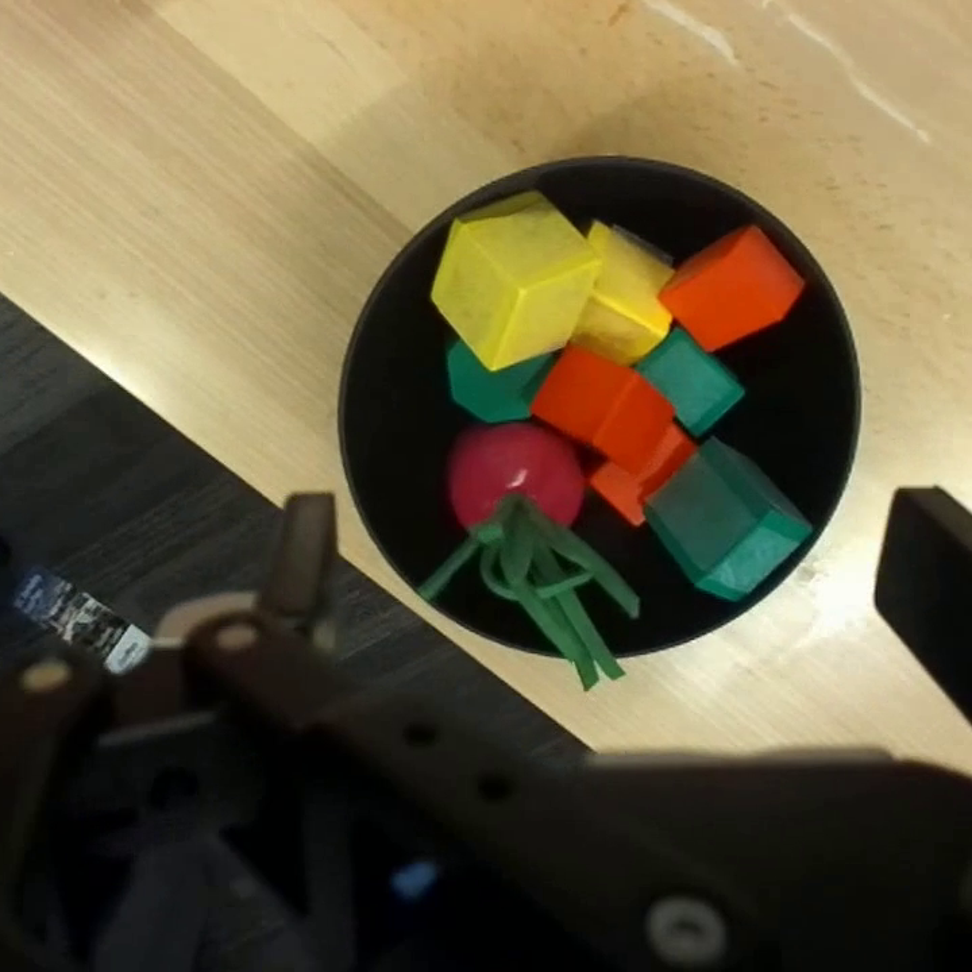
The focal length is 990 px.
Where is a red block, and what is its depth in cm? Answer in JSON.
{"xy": [602, 407], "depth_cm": 33.8}
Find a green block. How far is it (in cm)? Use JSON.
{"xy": [681, 369], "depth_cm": 34.2}
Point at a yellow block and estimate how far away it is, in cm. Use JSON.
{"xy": [519, 265], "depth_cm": 31.1}
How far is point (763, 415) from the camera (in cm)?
35.8
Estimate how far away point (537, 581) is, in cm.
34.4
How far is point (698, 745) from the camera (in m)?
0.429
